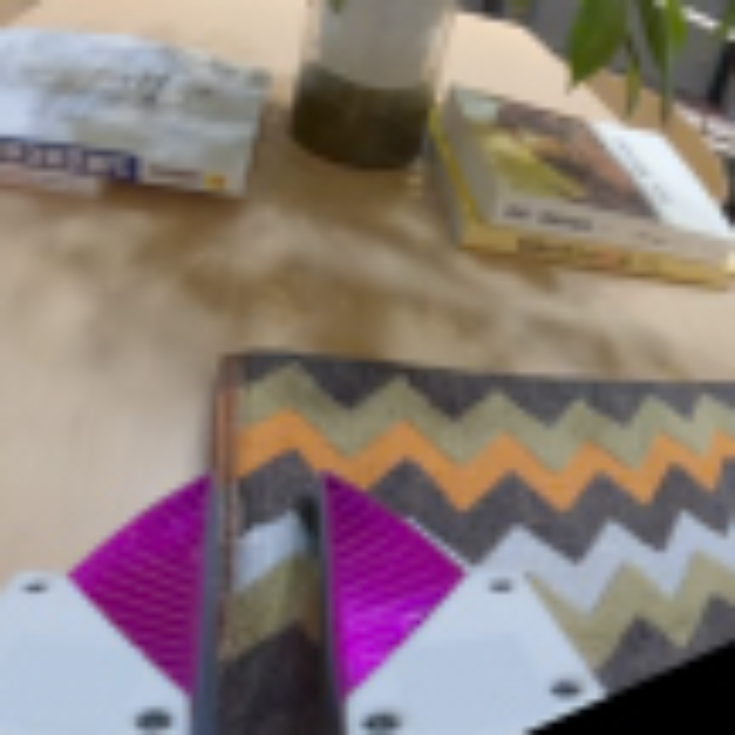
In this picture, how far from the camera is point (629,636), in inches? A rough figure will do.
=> 7 in
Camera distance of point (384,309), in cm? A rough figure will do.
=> 29 cm
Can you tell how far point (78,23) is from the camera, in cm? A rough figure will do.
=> 50 cm
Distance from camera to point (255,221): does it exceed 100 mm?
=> yes
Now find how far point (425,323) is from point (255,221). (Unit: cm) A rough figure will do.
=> 11 cm
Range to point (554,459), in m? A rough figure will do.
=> 0.23 m
